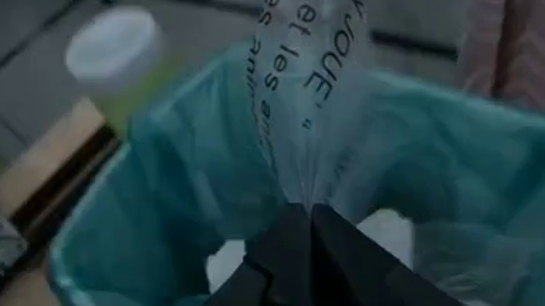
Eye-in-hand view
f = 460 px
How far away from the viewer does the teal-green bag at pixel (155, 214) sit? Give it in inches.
11.8 in.
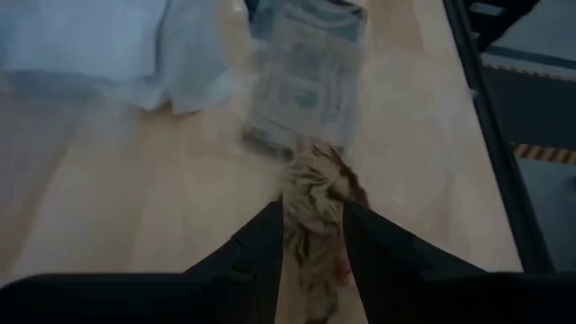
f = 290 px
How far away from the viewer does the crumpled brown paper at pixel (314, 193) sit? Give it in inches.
5.3 in.
